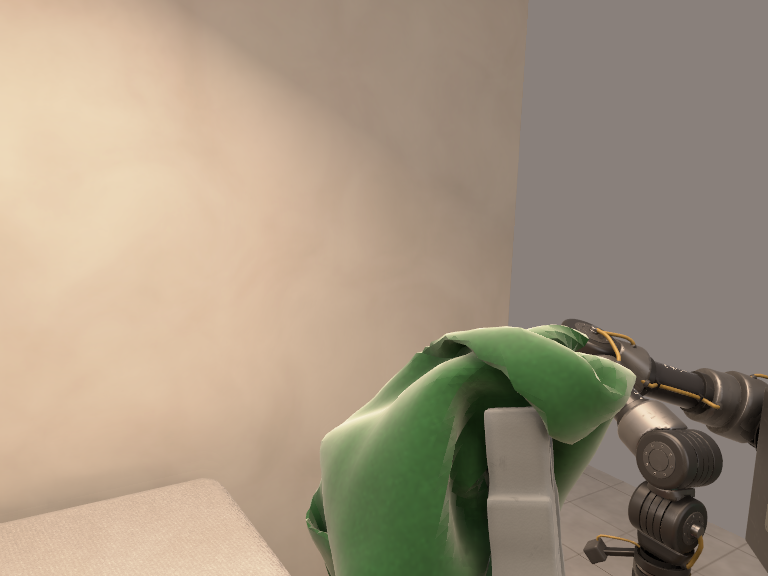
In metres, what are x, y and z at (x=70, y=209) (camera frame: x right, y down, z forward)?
(-0.754, -0.189, 1.426)

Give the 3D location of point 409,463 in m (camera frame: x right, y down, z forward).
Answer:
(0.009, 0.059, 0.201)

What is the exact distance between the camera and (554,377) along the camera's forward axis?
19.6cm

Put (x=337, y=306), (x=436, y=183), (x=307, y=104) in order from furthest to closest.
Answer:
(x=436, y=183), (x=337, y=306), (x=307, y=104)

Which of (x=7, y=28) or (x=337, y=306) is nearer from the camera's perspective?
(x=7, y=28)

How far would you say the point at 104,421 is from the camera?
60.51 inches

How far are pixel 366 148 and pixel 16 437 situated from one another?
1.220 metres

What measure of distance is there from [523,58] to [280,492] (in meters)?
1.700

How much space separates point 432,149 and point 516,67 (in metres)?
0.475

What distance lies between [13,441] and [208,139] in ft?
2.915

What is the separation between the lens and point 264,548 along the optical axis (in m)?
1.286

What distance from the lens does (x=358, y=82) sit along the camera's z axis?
5.875ft

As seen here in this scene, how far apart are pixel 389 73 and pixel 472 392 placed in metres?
1.773

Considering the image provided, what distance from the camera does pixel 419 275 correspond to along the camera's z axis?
2018mm

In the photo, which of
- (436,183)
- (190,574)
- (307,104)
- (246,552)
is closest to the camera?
(190,574)

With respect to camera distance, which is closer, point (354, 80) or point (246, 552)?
point (246, 552)

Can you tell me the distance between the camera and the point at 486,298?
2199mm

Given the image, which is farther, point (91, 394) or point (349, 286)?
point (349, 286)

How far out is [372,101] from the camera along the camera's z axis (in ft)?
5.990

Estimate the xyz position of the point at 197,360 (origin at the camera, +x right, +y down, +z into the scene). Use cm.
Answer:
(-51.7, 20.1, 164.6)

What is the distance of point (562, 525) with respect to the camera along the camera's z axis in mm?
2520

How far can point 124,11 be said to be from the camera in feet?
4.686

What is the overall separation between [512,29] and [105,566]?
6.540 ft
